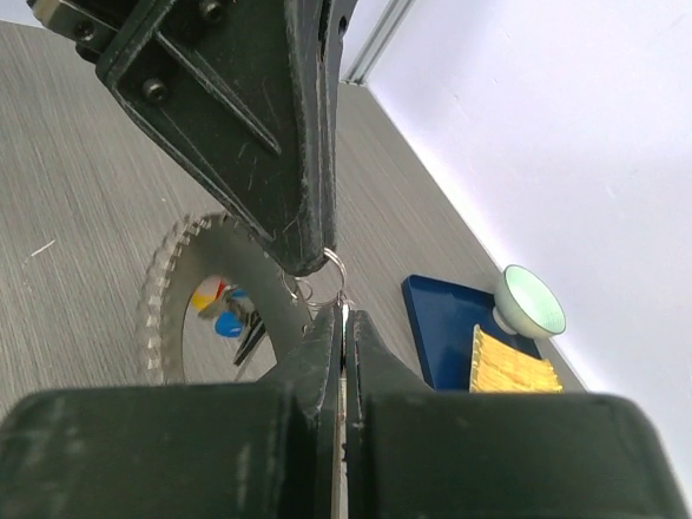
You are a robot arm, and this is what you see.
- Tell me whether the point at (440, 65) is closer to the camera than the point at (129, 313). (Y/N)
- N
- depth from camera for the point at (283, 151)
- ~13.9 centimetres
- how far is the point at (519, 382) from the point at (440, 65) in real life
- ~55.7 centimetres
- How far is the point at (129, 313) from the point at (380, 124)?
- ~58.5 centimetres
- Which would the camera see as farther away: the point at (380, 124) or the point at (330, 165)?
- The point at (380, 124)
- Camera-to-point at (336, 278) range?
- ~53.8 centimetres
- What's the range from the camera to the point at (519, 382)?
- ~56.1 centimetres
